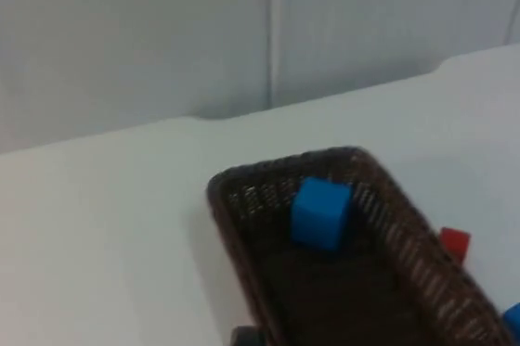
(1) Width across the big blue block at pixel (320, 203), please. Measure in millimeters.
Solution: ~55 mm
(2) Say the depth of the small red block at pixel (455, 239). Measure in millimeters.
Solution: ~580 mm
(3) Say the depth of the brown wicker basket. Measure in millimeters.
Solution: ~530 mm
